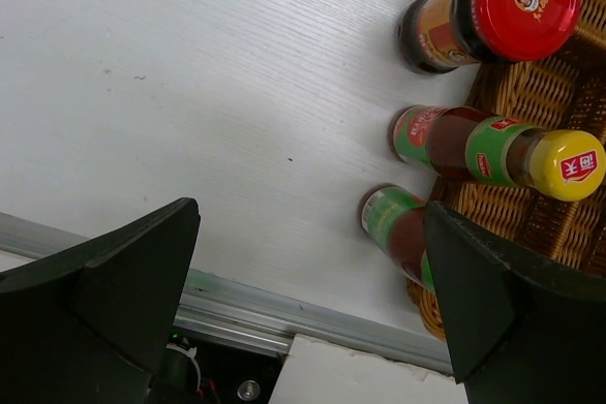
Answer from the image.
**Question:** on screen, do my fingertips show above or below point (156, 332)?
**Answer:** above

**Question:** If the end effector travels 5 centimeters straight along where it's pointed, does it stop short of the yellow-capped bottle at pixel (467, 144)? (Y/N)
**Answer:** Y

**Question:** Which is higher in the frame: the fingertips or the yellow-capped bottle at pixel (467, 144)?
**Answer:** the yellow-capped bottle at pixel (467, 144)

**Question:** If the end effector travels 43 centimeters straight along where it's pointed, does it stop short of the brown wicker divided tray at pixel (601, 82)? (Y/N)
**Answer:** N

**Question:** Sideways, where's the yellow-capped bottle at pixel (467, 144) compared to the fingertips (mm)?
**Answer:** right 90 millimeters

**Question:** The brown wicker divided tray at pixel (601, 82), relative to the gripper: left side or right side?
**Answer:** right

